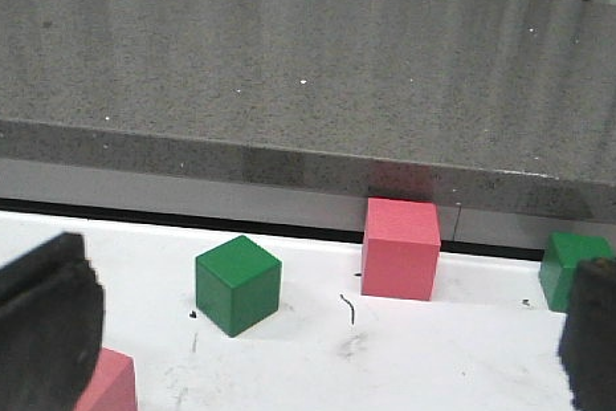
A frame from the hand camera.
the green cube at (236, 272) aperture needed (cm) = 7.4
the large pink-red cube at (402, 245) / the green cube at (236, 272) distance (cm) = 13.2
breadth of the large pink-red cube at (402, 245) (cm) = 6.1
